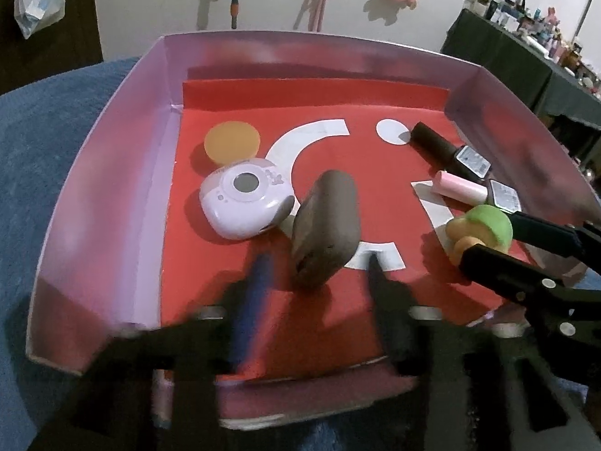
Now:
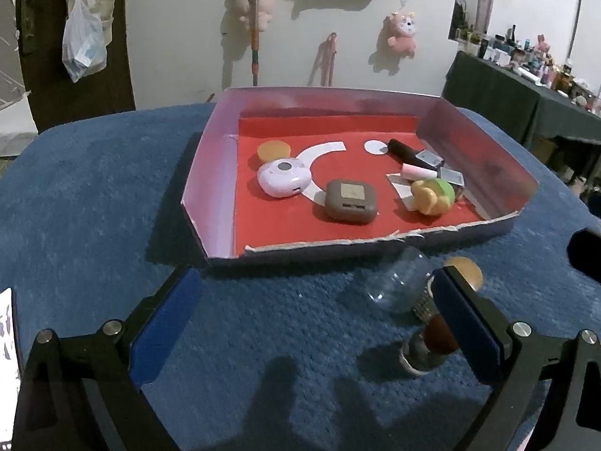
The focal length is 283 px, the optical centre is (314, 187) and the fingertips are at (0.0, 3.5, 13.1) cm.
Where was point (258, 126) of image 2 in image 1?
[215, 91]
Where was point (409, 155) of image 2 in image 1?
[444, 152]
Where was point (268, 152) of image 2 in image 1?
[222, 144]
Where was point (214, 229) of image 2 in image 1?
[128, 310]
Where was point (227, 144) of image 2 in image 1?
[160, 126]
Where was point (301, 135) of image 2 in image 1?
[282, 107]
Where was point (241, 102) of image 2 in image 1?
[189, 54]
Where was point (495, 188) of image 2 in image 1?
[540, 203]
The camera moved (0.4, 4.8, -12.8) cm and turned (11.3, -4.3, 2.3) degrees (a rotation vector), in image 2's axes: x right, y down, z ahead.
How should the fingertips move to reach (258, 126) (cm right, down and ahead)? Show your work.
Same point in image 1: (215, 91)
Lens distortion: too large to triangulate
Depth by eye ≈ 35.2 cm
Right of the camera ≈ -7.2 cm
Down from the camera ≈ -7.9 cm
Offset = (right, down, depth) - fingertips = (-7.2, -7.9, 35.2) - (0.0, 3.5, 13.1) = (-7.2, -11.4, 22.1) cm
Would the fingertips close on that exact spot? no
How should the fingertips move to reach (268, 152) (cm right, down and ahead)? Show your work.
Same point in image 1: (222, 144)
Lens distortion: small
Corrected for the turn = (222, 144) rotated by (-11.3, 4.3, -2.3) degrees = (245, 204)
Parallax in y = 204 - 152 = 52 px
Pixels from centre = 204 - 187 = 17 px
Depth = (focal length * move down - pixels from centre * move ahead) / parallax = (283 * 4.8 - 17 * (-12.8)) / 52 = (1358.4 - (-217.6)) / 52 = 1576 / 52 = 30.3 cm
Right of the camera ≈ -5.1 cm
Down from the camera ≈ -3.9 cm
Offset = (right, down, depth) - fingertips = (-5.1, -3.9, 30.3) - (0.0, 3.5, 13.1) = (-5.1, -7.4, 17.2) cm
Would the fingertips close on that exact spot? no
